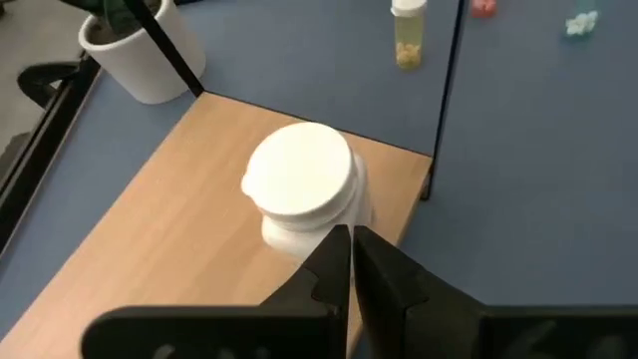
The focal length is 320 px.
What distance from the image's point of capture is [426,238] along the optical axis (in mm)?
220

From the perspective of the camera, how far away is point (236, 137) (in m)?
0.24

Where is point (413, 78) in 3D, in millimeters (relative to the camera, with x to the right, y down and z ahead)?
(82, -94, 291)

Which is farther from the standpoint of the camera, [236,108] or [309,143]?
[236,108]

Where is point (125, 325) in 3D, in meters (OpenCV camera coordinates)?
(-0.021, 0.016, 0.035)

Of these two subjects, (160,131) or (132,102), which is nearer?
(160,131)

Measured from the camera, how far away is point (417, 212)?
0.756 feet

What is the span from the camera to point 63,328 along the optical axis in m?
0.20

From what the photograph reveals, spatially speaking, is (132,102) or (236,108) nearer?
(236,108)

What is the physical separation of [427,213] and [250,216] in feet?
0.40

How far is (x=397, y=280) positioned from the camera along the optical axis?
6.7 centimetres

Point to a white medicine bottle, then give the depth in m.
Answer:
(300, 184), 0.111 m

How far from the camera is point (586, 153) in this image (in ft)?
0.74

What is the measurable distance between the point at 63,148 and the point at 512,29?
47.5 centimetres

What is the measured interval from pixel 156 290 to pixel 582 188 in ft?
0.93

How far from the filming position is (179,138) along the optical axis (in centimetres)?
25.4

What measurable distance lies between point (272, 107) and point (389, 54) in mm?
124

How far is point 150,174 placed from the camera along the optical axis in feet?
0.80
